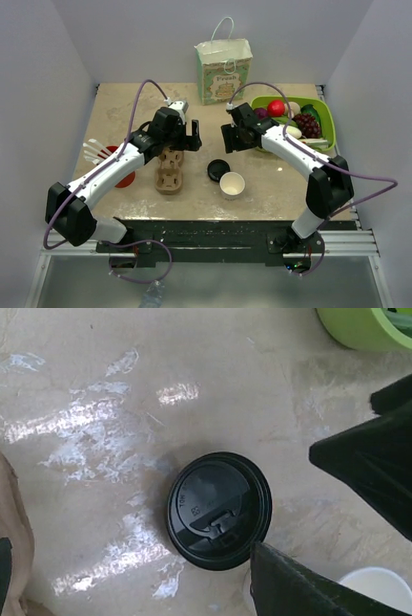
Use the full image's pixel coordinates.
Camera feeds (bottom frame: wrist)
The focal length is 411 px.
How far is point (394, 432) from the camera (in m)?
0.184
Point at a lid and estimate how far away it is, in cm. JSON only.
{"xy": [220, 508], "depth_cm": 34.3}
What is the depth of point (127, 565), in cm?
33.2
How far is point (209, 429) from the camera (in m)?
0.351
